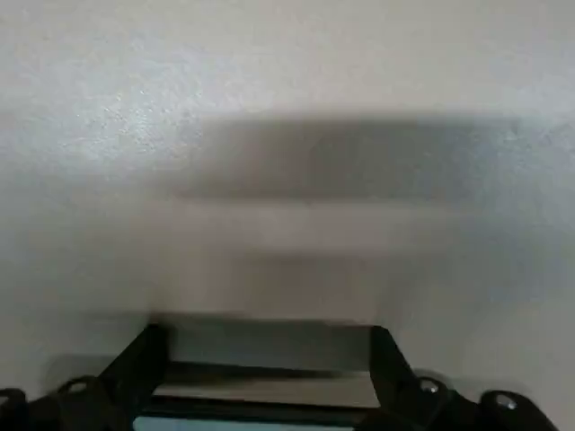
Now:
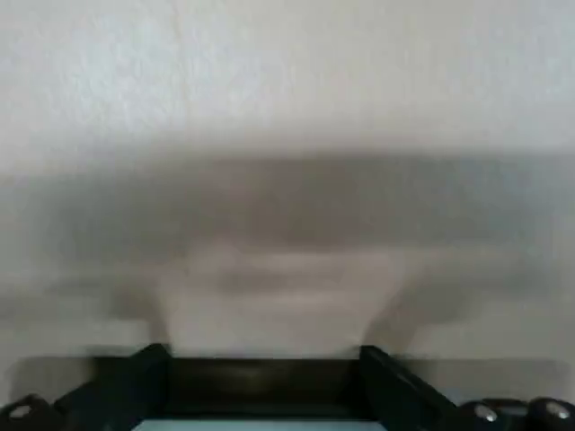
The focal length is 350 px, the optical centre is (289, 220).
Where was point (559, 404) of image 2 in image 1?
on the gripper
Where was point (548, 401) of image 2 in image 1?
on the gripper
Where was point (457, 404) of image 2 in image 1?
on the gripper
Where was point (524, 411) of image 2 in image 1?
on the gripper
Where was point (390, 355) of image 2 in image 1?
on the gripper
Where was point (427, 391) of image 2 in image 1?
on the gripper
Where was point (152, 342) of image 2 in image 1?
on the gripper
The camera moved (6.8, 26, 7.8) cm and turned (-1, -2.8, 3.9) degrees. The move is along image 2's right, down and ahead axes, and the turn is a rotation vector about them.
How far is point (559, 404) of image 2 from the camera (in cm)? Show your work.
In image 1: it moves with the camera, so can't triangulate
Depth by eye: about 8.9 cm
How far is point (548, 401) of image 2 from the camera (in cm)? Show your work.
In image 1: it moves with the camera, so can't triangulate
Depth by eye: about 8.9 cm
